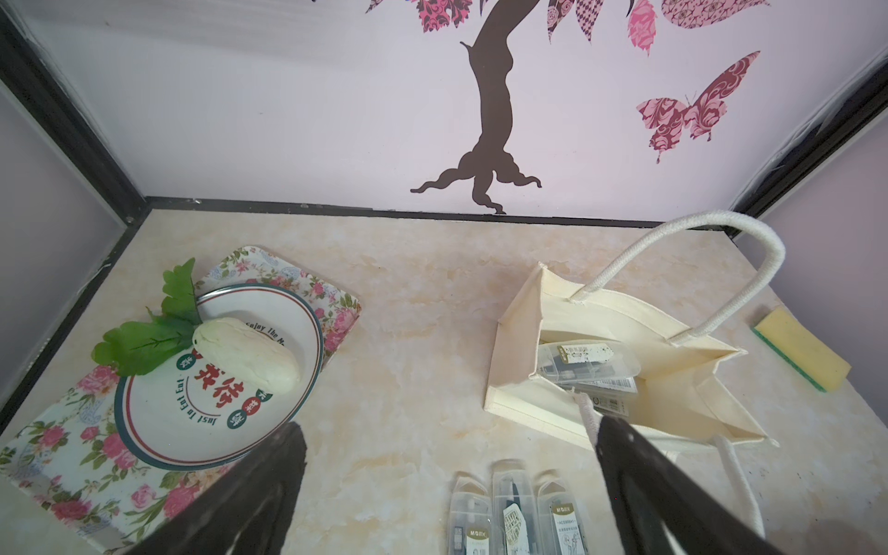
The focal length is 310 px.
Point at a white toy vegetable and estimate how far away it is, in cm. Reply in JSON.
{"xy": [245, 353], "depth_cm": 32.7}
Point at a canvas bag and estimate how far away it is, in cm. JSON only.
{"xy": [689, 411], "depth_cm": 32.7}
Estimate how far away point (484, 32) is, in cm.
41.1
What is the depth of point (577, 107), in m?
0.505
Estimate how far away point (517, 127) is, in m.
0.516
